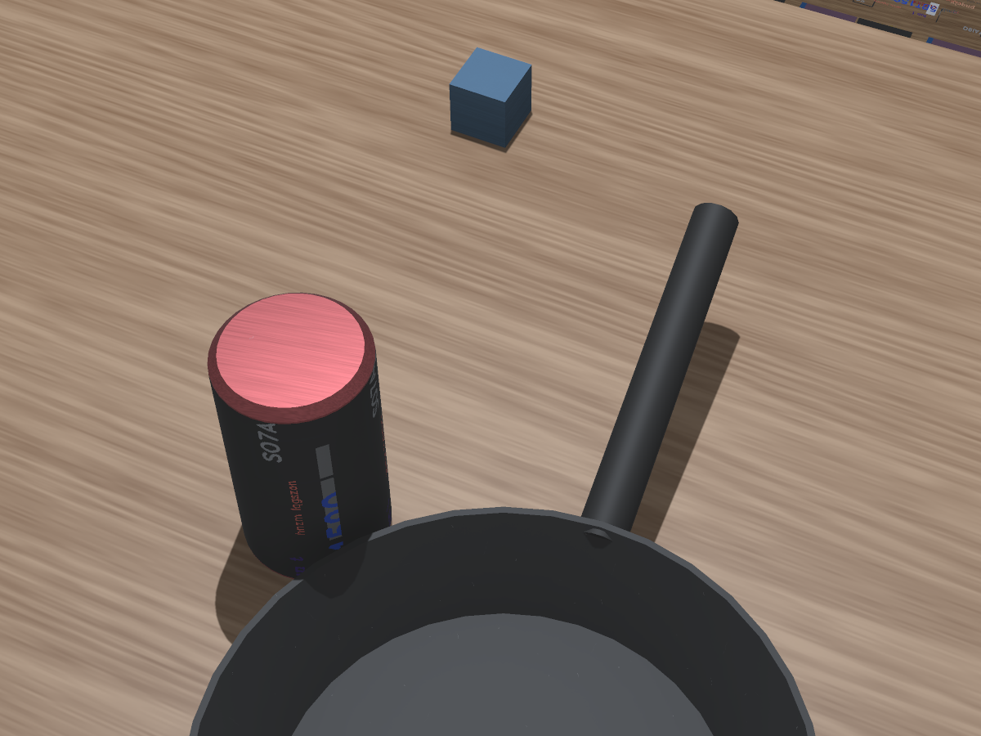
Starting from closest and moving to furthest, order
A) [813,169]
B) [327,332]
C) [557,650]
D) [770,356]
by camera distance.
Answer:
[327,332]
[557,650]
[770,356]
[813,169]

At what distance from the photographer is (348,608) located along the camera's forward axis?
0.704 m

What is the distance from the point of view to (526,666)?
0.709 m

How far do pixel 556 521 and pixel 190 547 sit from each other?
167 millimetres

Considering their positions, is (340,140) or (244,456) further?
(340,140)

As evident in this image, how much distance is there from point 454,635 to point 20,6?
0.493 meters

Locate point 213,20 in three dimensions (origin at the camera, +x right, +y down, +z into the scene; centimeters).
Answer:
(-15.9, -20.0, 97.8)

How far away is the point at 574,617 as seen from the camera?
2.363 feet

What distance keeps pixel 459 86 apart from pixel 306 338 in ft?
0.878

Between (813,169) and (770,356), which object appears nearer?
(770,356)

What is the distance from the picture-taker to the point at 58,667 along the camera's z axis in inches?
28.18

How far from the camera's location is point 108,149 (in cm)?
91.2

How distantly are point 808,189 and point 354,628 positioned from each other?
0.350m

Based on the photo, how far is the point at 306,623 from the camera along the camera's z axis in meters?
0.693

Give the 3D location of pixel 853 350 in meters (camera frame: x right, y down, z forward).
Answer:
(0.175, -0.008, 0.819)

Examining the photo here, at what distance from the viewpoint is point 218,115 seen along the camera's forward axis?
36.52 inches

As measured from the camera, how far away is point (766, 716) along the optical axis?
0.665 meters
